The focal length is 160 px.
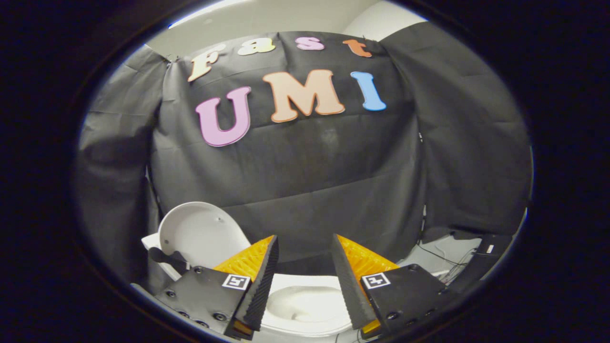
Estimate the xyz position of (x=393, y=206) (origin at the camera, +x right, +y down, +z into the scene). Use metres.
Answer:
(0.464, 0.178, 0.742)

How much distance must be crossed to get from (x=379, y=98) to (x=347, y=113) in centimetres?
23.1

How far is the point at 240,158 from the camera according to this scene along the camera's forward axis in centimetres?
63.9

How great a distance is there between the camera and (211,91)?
0.569 m

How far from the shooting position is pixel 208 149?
616mm

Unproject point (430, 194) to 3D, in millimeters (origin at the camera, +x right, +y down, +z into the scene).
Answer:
(771, 118, 761)

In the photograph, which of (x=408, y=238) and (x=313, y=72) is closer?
(x=313, y=72)

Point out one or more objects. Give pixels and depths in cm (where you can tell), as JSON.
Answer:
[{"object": "white ceramic toilet bowl", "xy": [305, 305]}, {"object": "black box", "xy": [485, 250]}, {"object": "black cloth booth wall", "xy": [310, 190], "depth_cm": 68.9}, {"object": "small square black-and-white fiducial marker", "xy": [236, 281]}, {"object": "white rounded plastic toilet lid", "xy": [200, 233]}]

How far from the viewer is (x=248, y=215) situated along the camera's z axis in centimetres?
66.2

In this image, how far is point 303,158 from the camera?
671mm

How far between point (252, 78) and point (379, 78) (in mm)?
701

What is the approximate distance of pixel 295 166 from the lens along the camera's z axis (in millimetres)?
671

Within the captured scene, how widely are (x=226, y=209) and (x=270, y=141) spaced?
1.369 feet

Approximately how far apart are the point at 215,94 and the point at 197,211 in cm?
65.8

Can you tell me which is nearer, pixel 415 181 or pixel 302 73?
pixel 302 73

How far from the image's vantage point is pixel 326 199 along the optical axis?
701 millimetres

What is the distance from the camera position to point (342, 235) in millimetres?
722
